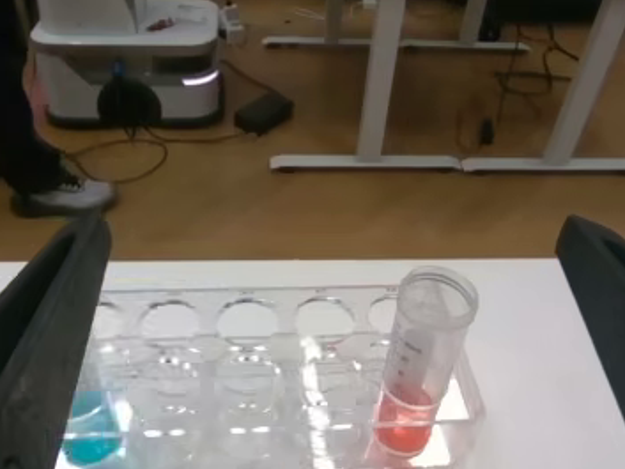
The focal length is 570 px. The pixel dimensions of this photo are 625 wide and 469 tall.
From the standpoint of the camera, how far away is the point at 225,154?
1800mm

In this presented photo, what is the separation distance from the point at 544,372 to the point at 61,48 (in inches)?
69.12

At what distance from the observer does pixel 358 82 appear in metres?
2.270

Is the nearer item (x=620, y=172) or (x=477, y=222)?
(x=477, y=222)

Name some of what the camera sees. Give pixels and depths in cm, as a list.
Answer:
- tube (425, 374): 22.9 cm

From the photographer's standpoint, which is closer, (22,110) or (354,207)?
(22,110)

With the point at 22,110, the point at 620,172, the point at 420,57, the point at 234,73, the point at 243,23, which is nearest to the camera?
the point at 22,110

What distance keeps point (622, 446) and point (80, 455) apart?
276 millimetres

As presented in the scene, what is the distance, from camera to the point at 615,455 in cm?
30.3

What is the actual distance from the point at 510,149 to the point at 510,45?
3.077 ft

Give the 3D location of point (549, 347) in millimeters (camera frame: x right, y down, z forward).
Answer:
(146, 70, 356)

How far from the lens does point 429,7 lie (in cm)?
299.4

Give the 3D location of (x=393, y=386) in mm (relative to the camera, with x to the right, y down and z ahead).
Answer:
(34, 65, 242)

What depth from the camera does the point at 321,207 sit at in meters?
1.624

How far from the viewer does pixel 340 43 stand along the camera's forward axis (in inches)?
99.67

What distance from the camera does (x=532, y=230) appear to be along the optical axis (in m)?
1.607

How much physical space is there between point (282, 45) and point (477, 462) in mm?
2417

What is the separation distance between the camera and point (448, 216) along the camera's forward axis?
5.358 feet
